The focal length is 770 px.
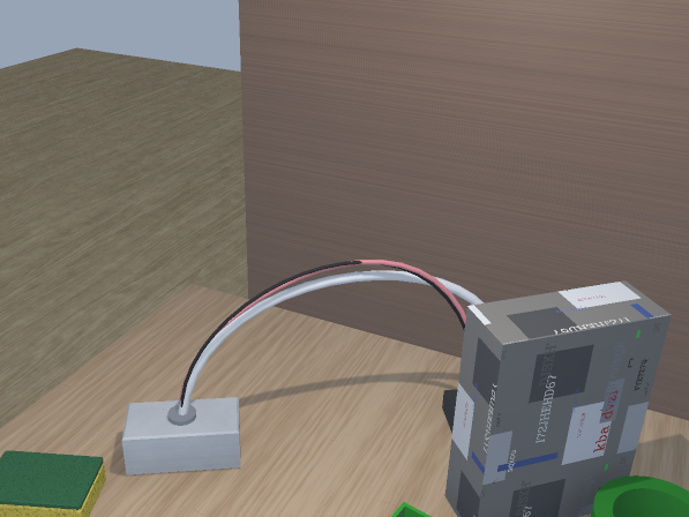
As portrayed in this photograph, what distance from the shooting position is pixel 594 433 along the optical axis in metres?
0.687

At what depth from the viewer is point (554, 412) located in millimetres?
657

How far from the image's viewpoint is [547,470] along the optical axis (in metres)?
0.689

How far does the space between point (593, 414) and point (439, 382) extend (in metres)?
0.263

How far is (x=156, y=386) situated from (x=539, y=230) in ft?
1.757

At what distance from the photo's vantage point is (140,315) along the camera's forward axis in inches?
106.57

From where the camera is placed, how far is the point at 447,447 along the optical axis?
0.816 metres

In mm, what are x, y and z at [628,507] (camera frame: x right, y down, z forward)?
(261, 229, 715)

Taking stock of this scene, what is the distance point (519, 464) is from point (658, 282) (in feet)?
1.427

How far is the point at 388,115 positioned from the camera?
3.465 feet

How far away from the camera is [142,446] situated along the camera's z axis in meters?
0.747

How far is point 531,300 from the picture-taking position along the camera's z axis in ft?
2.171

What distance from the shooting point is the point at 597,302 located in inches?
26.05

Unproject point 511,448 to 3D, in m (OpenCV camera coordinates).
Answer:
(0.143, 0.162, 0.660)

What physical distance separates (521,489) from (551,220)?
43.5 cm

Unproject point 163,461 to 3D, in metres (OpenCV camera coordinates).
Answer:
(-0.180, 0.201, 0.759)

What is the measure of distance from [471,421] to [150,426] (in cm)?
31.5
